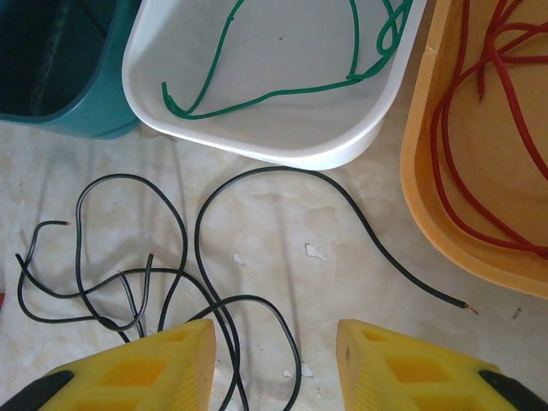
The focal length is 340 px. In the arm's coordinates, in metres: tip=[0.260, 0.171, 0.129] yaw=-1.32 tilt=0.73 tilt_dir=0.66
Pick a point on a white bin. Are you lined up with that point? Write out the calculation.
White bin: pixel (284, 43)
Where the gripper would land if lowered vertically: (340, 305)
Gap right in the picture ≈ -0.031 m
Gap up in the picture ≈ 0.182 m
Picture right, in the arm's axes = (cos(yaw), sin(yaw)) = (cos(-1.32), sin(-1.32)) = (0.248, -0.969)
Picture up, in the arm's axes = (-sin(yaw), cos(yaw)) = (0.969, 0.248)
Move = gap right · picture right + gap up · picture up = -0.031 · (0.248, -0.969) + 0.182 · (0.969, 0.248) = (0.169, 0.075) m
Target = tip + move = (0.260, 0.171) + (0.169, 0.075) = (0.429, 0.246) m
Length of the move = √(0.169² + 0.075²) = 0.185 m
Lined up (within 0.02 m)? 0.185 ≥ 0.02, so no
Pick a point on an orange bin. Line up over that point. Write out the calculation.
Orange bin: pixel (495, 166)
Where the gripper would land if lowered vertically: (340, 305)
Gap right in the picture ≈ 0.090 m
Gap up in the picture ≈ 0.076 m
Picture right, in the arm's axes = (cos(yaw), sin(yaw)) = (cos(-1.32), sin(-1.32)) = (0.248, -0.969)
Picture up, in the arm's axes = (-sin(yaw), cos(yaw)) = (0.969, 0.248)
Move = gap right · picture right + gap up · picture up = 0.090 · (0.248, -0.969) + 0.076 · (0.969, 0.248) = (0.096, -0.068) m
Target = tip + move = (0.260, 0.171) + (0.096, -0.068) = (0.356, 0.103) m
Length of the move = √(0.096² + (-0.068)²) = 0.118 m
Already lined up (within 0.02 m)? 0.118 ≥ 0.02, so no
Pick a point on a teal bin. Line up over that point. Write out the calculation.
Teal bin: pixel (62, 46)
Where the gripper would land if lowered vertically: (340, 305)
Gap right in the picture ≈ -0.250 m
Gap up in the picture ≈ 0.231 m
Picture right, in the arm's axes = (cos(yaw), sin(yaw)) = (cos(-1.32), sin(-1.32)) = (0.248, -0.969)
Picture up, in the arm's axes = (-sin(yaw), cos(yaw)) = (0.969, 0.248)
Move = gap right · picture right + gap up · picture up = -0.250 · (0.248, -0.969) + 0.231 · (0.969, 0.248) = (0.162, 0.300) m
Target = tip + move = (0.260, 0.171) + (0.162, 0.300) = (0.422, 0.471) m
Length of the move = √(0.162² + 0.300²) = 0.341 m
Already lined up (within 0.02 m)? 0.341 ≥ 0.02, so no
